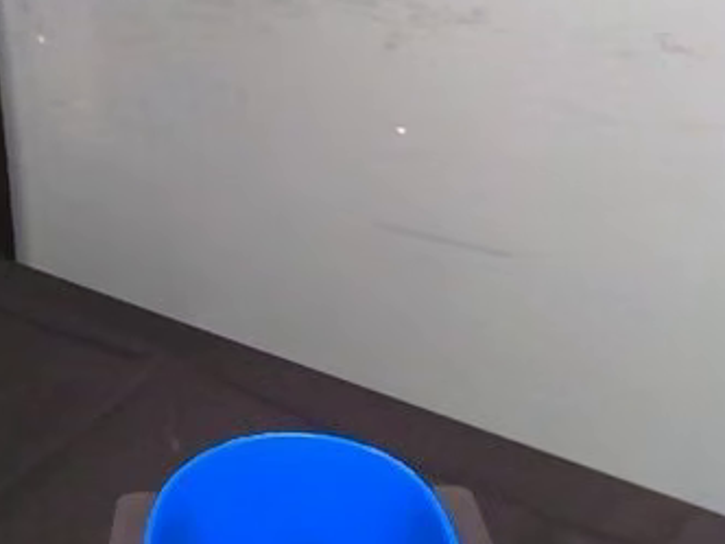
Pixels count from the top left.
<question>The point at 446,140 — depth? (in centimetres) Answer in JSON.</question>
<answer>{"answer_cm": 70.1}</answer>
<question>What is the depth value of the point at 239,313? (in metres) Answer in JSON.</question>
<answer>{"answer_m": 0.868}</answer>
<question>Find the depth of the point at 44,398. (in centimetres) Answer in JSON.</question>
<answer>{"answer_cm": 42.5}</answer>
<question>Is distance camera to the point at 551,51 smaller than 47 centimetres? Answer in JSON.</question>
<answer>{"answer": false}</answer>
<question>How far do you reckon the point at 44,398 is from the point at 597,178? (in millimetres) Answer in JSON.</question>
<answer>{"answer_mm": 432}</answer>
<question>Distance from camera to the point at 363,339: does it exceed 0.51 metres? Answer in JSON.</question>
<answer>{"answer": true}</answer>
